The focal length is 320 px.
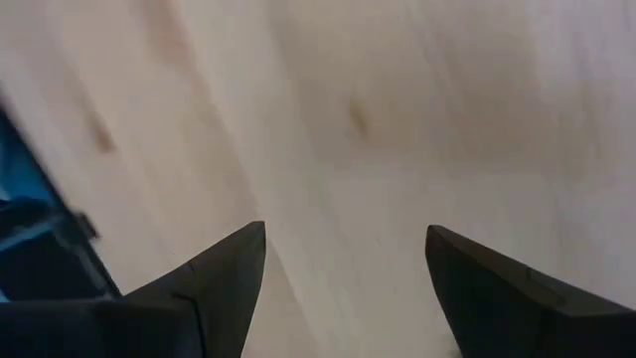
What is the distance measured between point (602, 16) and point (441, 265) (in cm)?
9.3

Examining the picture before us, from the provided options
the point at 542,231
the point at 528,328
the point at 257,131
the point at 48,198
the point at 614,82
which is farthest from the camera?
the point at 48,198

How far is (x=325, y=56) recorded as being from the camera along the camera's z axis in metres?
0.138

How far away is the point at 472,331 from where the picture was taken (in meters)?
0.080

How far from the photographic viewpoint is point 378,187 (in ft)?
0.491

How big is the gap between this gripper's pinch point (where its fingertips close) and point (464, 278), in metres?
0.038

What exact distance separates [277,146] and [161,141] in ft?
0.270

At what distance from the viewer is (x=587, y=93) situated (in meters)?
0.108

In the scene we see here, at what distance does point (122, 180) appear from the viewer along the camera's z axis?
0.734 ft

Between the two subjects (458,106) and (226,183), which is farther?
(226,183)

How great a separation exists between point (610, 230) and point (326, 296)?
0.133 metres

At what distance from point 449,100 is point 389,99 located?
2.4 cm

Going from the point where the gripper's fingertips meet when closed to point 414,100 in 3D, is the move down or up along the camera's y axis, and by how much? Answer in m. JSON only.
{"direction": "up", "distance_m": 0.051}

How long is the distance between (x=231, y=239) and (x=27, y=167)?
10.64 inches

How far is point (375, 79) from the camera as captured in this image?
0.133m

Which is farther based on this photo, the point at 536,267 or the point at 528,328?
the point at 536,267

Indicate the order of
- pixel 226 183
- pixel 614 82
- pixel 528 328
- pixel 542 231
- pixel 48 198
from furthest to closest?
pixel 48 198, pixel 226 183, pixel 542 231, pixel 614 82, pixel 528 328

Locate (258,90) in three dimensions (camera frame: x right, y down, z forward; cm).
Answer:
(-3.0, -4.4, 15.7)

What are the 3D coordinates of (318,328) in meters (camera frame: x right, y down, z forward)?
(-0.001, 0.091, 0.198)

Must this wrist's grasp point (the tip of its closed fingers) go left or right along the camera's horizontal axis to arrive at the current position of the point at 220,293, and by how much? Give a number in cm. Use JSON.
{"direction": "left", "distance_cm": 3.2}

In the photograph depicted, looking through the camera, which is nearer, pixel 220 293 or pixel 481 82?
pixel 220 293

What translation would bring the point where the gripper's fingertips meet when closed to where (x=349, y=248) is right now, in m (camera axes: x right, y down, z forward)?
(0.005, 0.017, 0.059)

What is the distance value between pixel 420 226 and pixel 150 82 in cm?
16.6

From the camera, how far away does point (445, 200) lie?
139mm

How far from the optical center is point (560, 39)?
0.346 ft

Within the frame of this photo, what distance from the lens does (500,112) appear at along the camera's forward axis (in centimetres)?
12.0

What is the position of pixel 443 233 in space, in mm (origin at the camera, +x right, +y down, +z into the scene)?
(38, 16, 98)
